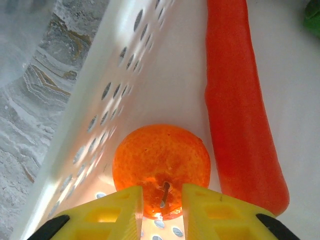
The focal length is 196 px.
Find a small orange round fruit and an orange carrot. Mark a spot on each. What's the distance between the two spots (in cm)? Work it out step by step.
Small orange round fruit: pixel (160, 162), depth ~ 10.6 cm
Orange carrot: pixel (240, 100), depth ~ 11.8 cm
Offset across the image ~ 6.0 cm
Depth offset = 11.8 - 10.6 = 1.2 cm
Straight-line distance = sqrt(offset across the image**2 + depth offset**2) = sqrt(6.0**2 + 1.2**2) = 6.1 cm
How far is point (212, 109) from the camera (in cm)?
12.8
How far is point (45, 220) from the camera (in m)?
0.08
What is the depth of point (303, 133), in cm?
14.6
